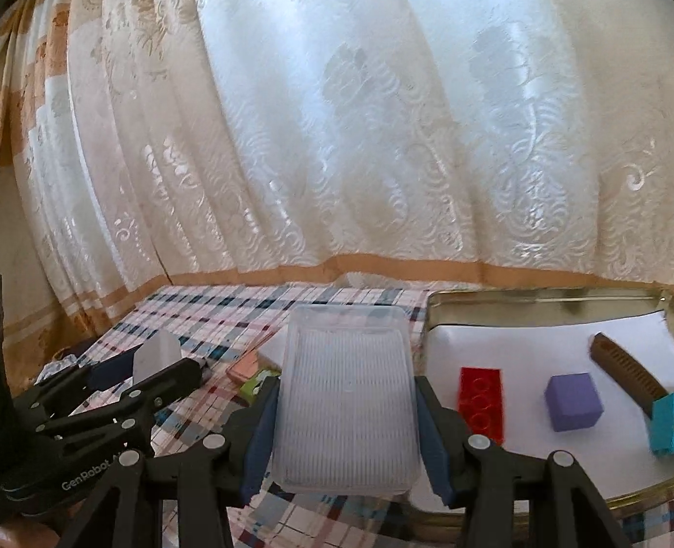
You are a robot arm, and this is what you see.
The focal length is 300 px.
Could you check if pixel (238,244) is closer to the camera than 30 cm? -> no
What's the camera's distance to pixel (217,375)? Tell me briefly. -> Depth: 29.4 cm.
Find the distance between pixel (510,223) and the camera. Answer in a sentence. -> Its depth is about 28.3 cm.
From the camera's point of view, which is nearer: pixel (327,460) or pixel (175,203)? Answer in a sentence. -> The closer one is pixel (327,460).
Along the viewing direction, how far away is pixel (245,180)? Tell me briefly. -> 37.7 cm.
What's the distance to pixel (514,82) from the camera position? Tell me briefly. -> 20.4 cm or so.
